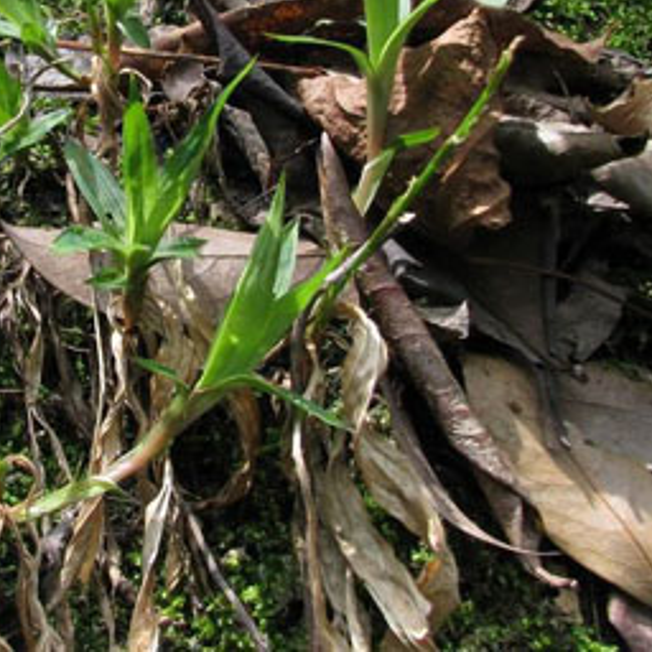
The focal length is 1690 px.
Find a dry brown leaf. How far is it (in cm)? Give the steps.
Position in the image: (421, 108)
Opposite edges: (396, 77), (503, 225)
Apparent span = sqrt((503 - 396)^2 + (225 - 77)^2) = 183 px
Actual span: about 4.6 cm
Distance = focal length * actual span / apparent span = 1690 * 4.6 / 183 = 42.5 cm
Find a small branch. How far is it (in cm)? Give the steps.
Position in the image: (192, 57)
Opposite edges: (57, 44), (327, 72)
Apparent span = sqrt((327 - 57)^2 + (72 - 44)^2) = 271 px
Actual span: about 7.5 cm
Distance = focal length * actual span / apparent span = 1690 * 7.5 / 271 = 46.8 cm
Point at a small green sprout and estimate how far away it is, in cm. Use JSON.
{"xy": [396, 1], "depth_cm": 40.8}
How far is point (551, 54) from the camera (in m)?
0.459
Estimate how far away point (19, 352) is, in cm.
42.6
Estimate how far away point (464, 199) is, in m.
0.413
